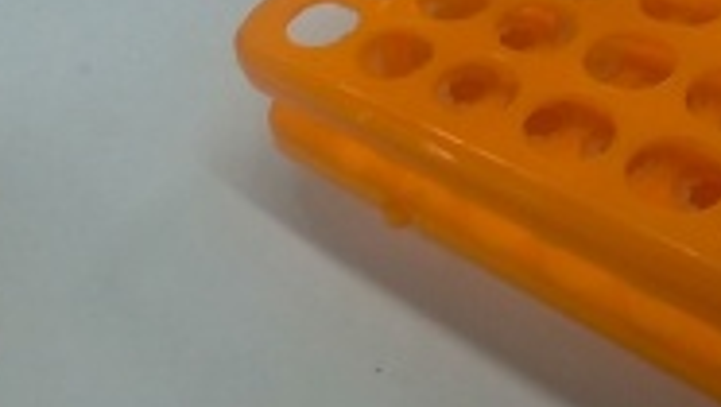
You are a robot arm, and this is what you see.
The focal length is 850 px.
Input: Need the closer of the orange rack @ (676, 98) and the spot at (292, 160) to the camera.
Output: In the depth comparison of the orange rack @ (676, 98) and the spot at (292, 160), the closer one is the orange rack @ (676, 98).
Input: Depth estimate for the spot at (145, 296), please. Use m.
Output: In this image, the depth of the spot at (145, 296) is roughly 0.218 meters.
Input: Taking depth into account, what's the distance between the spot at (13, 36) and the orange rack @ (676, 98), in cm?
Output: A straight line from the spot at (13, 36) to the orange rack @ (676, 98) would be 23.7 centimeters long.
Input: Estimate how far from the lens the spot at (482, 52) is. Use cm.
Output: Along the camera's viewing axis, the spot at (482, 52) is 18.3 centimeters out.
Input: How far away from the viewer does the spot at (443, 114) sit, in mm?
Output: The spot at (443, 114) sits 174 millimeters from the camera.
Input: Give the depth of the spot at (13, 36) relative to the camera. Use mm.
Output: The distance between the lens and the spot at (13, 36) is 303 millimeters.
